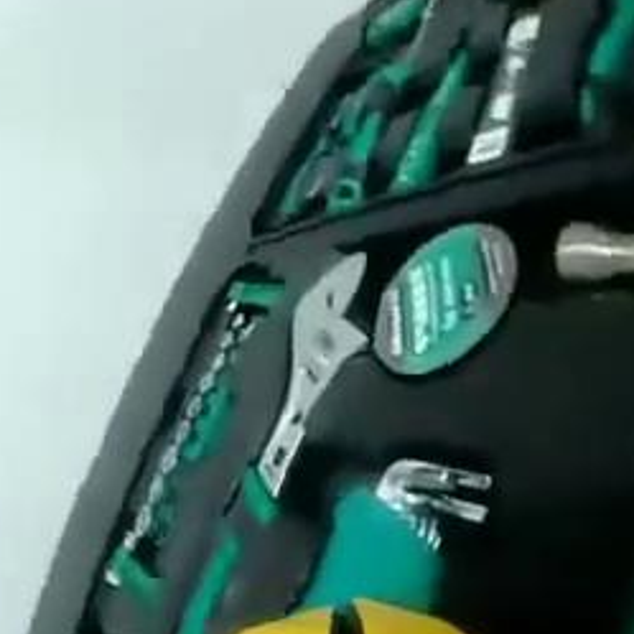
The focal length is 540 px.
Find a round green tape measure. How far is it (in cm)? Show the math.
Position in the image: (446, 296)
Edges: (382, 362), (506, 237)
Apparent size = √((506 − 382)² + (362 − 237)²) = 176 px
Actual size ≈ 5.4 cm
Depth = focal length × actual size / apparent size = 540 × 5.4 / 176 = 16.6 cm
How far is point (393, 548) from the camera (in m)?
0.132
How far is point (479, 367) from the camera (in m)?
0.138
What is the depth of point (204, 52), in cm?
55.3
